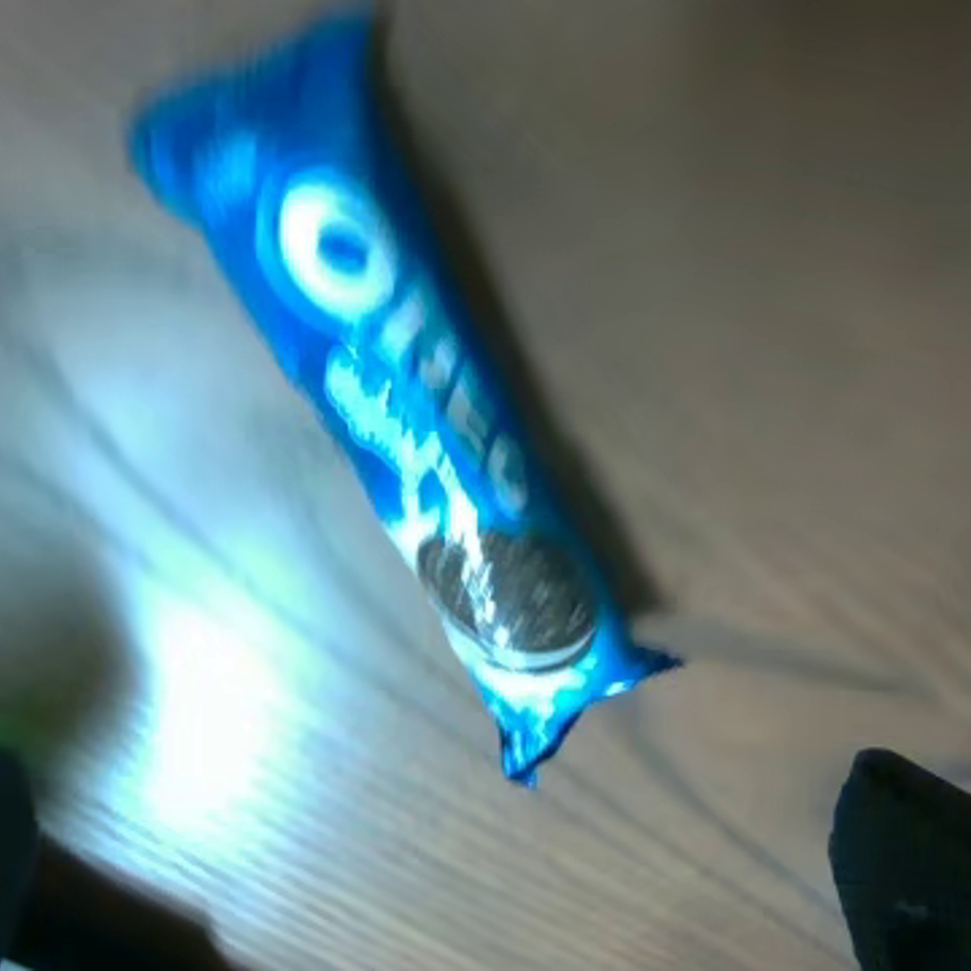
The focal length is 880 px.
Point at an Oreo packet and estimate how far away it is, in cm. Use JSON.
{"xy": [265, 157], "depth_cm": 18.5}
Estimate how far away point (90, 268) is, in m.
0.224
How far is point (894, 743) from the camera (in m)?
0.274
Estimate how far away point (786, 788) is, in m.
0.278
